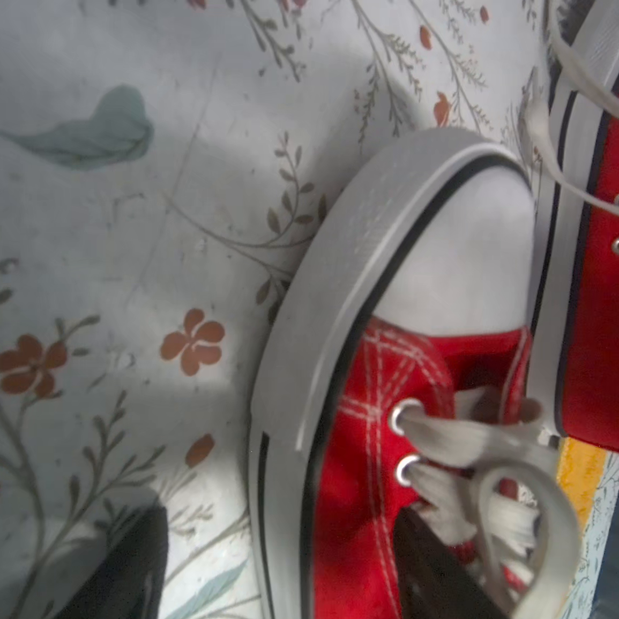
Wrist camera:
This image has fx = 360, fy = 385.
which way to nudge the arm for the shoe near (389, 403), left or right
right

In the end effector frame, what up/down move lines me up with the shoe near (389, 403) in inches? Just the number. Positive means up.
1.2

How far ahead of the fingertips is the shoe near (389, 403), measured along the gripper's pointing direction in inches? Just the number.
0.4

